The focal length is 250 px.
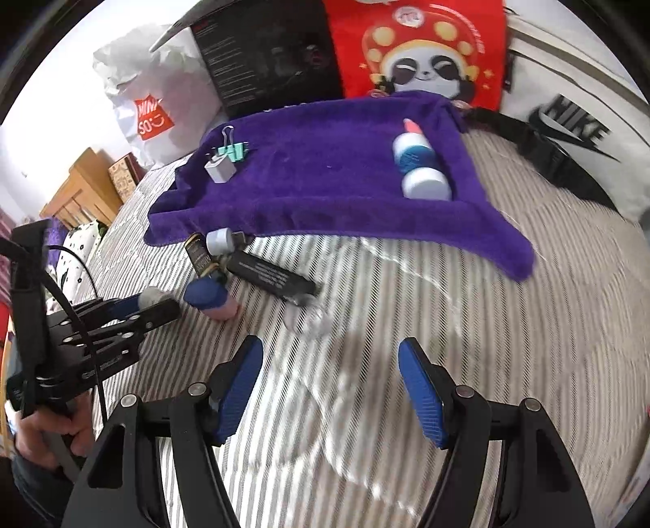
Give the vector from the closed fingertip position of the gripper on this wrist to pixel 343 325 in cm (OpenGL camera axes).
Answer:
(0.8, 0.4, -3.4)

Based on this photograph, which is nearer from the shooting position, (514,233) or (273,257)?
(514,233)

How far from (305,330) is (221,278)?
0.289 ft

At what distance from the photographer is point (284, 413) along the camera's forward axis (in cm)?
13.9

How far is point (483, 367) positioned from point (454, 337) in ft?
0.094

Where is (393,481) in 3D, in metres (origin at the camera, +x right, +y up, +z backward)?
(0.036, -0.119, -0.104)

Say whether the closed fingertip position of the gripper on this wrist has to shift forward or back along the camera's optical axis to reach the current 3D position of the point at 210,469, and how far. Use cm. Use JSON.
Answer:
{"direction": "back", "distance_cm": 8.6}

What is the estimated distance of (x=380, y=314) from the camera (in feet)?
0.531

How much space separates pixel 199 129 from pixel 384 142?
32.5 cm

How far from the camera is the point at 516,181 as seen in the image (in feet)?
0.649

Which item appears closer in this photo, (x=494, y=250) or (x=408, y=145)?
(x=494, y=250)

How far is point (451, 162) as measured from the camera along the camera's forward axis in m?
0.193

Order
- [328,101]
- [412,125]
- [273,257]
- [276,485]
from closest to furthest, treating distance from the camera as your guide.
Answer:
[276,485] < [273,257] < [412,125] < [328,101]

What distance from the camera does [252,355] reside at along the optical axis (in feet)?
0.327

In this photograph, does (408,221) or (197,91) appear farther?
(197,91)

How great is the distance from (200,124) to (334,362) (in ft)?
1.434

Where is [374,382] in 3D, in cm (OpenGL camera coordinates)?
(2.7, -6.5, -14.0)

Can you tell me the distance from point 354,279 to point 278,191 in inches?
5.04

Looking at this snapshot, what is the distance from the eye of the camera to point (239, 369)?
0.086m

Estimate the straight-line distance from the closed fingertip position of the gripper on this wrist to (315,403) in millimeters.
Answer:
44

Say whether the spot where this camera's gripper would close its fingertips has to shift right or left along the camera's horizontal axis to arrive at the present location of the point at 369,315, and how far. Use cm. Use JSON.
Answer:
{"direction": "right", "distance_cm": 2.5}

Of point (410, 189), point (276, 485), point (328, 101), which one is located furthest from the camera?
point (328, 101)

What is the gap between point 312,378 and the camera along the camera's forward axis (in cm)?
14.8

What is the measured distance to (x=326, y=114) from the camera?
0.285 m

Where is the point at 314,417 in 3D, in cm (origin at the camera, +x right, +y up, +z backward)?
(-0.9, -8.6, -13.5)

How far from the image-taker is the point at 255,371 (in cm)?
10.1

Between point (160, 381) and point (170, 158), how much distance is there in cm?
41.2
